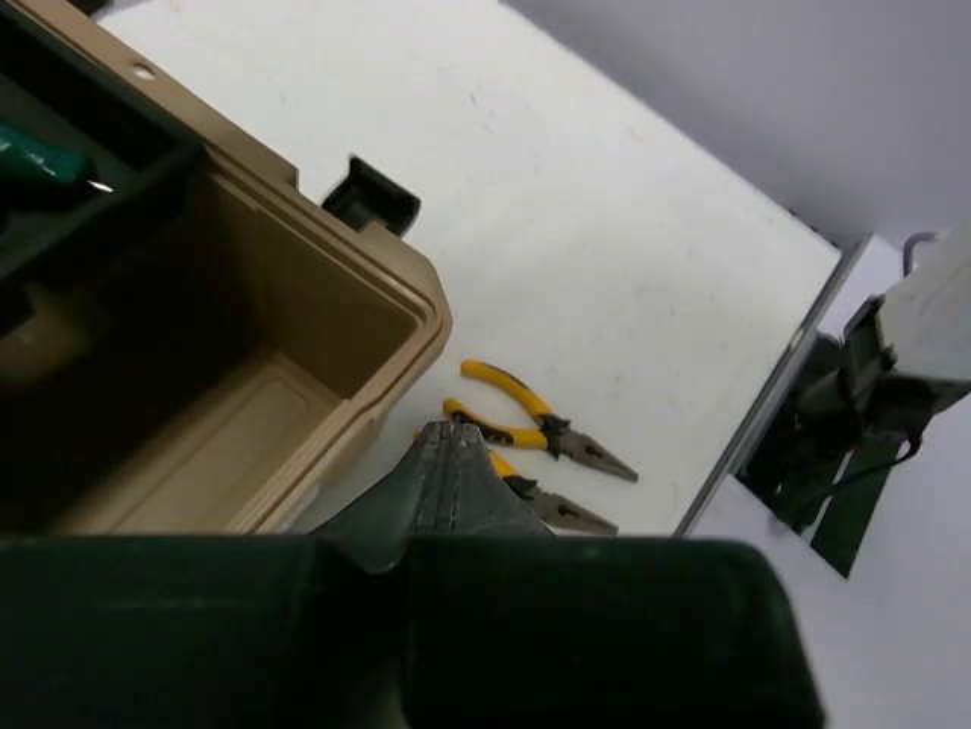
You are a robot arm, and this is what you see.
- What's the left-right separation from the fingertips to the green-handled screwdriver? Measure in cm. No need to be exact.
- left by 22 centimetres
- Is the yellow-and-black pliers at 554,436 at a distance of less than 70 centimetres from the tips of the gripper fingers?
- yes
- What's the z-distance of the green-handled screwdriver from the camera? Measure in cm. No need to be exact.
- 30 centimetres
